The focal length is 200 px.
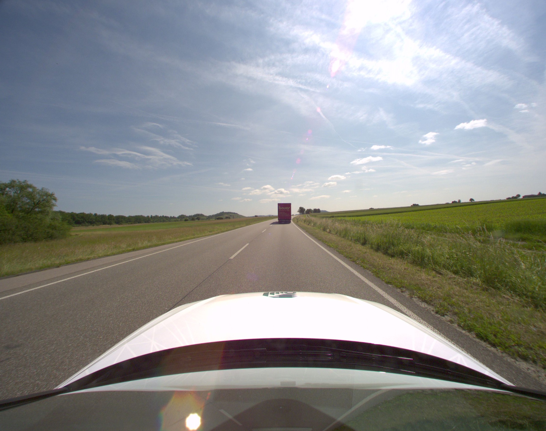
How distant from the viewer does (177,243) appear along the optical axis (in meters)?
13.0

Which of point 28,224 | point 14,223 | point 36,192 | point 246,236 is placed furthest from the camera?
point 36,192

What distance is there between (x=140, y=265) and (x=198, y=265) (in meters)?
2.05

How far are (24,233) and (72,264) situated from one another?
41.6 metres

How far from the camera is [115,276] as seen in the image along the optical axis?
5.56 meters

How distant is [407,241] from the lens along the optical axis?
742 cm

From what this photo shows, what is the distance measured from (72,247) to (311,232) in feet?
64.1

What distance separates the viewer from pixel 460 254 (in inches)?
212

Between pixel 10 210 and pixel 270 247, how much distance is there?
6937 centimetres

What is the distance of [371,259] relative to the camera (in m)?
6.75

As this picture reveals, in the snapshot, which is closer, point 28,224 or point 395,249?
point 395,249

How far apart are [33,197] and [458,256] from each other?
239 ft

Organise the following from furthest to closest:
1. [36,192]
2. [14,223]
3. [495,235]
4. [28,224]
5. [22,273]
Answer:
[36,192] > [28,224] > [14,223] > [495,235] > [22,273]

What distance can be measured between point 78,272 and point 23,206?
6476 cm

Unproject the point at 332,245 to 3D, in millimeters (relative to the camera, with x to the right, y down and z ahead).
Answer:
(2760, 1525, 10152)

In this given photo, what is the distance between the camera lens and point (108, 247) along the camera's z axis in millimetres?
16215

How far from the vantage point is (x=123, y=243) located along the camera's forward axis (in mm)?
18219

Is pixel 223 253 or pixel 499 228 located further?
pixel 499 228

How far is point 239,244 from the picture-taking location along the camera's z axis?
11.2m

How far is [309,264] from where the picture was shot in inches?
248

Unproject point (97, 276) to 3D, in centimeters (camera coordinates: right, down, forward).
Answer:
(-494, 169, 562)

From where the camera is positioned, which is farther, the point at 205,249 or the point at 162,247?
the point at 162,247

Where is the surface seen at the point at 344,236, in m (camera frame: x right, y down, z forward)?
(4.60, 1.49, 13.96)
